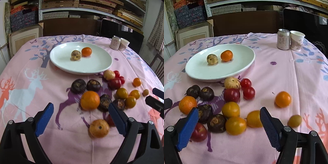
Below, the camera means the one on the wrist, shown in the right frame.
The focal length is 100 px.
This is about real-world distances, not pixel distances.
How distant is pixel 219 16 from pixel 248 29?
0.406 m

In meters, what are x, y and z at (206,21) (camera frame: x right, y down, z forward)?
(-0.480, -0.787, 1.047)

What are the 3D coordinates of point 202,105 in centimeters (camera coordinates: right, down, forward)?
(-9.7, 5.4, 20.7)

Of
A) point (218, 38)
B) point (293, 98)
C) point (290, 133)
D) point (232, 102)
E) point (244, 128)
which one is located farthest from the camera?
point (218, 38)

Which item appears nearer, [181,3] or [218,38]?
[218,38]

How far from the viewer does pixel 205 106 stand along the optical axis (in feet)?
0.676

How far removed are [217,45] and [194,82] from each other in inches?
8.77

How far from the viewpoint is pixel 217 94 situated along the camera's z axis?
25.9 centimetres

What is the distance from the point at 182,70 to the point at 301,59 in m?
0.499

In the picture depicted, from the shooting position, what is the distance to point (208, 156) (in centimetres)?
14.0

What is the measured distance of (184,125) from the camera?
71 mm

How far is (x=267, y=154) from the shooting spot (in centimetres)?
14.2

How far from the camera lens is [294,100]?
0.754 ft

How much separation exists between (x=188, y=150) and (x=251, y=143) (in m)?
0.127

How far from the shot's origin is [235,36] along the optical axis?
60.1 cm

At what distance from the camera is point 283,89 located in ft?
0.852

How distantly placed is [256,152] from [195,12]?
160.8 cm

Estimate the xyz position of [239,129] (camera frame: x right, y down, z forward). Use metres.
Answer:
(-0.010, 0.083, 0.162)

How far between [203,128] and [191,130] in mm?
93

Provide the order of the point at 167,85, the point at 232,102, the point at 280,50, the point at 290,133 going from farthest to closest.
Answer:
the point at 280,50 > the point at 167,85 > the point at 232,102 > the point at 290,133

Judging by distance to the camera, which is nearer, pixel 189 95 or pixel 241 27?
pixel 189 95

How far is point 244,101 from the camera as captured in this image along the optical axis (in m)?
0.238

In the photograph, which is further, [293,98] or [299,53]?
[299,53]
